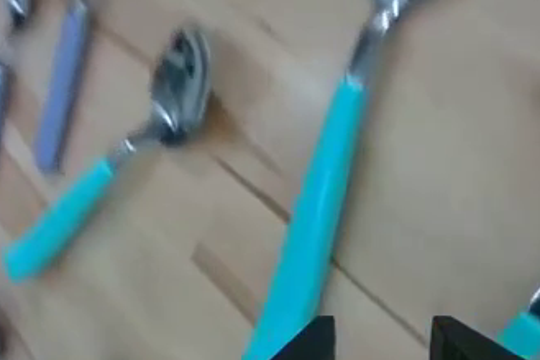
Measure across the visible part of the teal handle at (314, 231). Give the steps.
Actual size ≈ 1.6 cm
Edge pixels: (290, 223), (334, 238)
Apparent size = √((334 - 290)² + (238 - 223)²) = 46 px
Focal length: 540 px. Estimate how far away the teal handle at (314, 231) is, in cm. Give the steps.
Depth = focal length × actual size / apparent size = 540 × 1.6 / 46 = 18.8 cm
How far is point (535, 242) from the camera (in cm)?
15.0
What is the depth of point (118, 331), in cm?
26.2
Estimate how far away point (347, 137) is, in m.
0.172
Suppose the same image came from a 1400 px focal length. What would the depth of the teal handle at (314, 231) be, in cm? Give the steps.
Depth = focal length × actual size / apparent size = 1400 × 1.6 / 46 = 48.7 cm
